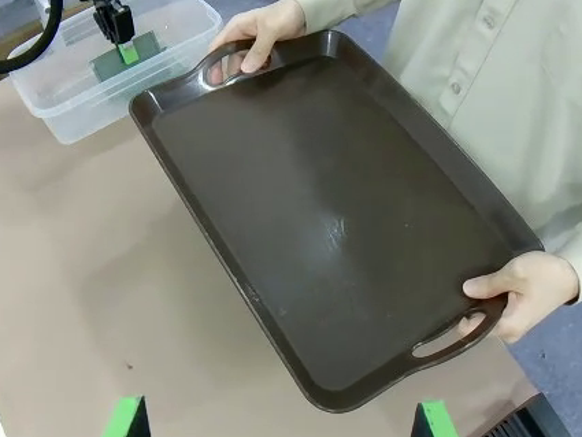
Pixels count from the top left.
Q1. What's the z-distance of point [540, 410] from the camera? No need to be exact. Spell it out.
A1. Five hundred six millimetres

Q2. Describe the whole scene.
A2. A person in a pale, light-coloured shirt holds an empty dark brown tray by its two handles over a tan surface. A clear plastic tub sits at the upper left, with a black device with a bright green tip reaching into it. Black gripper fingers with green tips show along the bottom edge, and a blue-grey floor is visible beyond the table.

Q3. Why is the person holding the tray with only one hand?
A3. The person is actually holding it with both hands, one at each handle.

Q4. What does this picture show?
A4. It shows a person holding a dark rectangular tray with both hands above a tan tabletop, with a clear plastic container nearby.

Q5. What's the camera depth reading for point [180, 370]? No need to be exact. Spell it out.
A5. Five hundred forty-nine millimetres

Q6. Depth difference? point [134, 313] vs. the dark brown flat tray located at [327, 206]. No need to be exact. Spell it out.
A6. Ninety-two millimetres

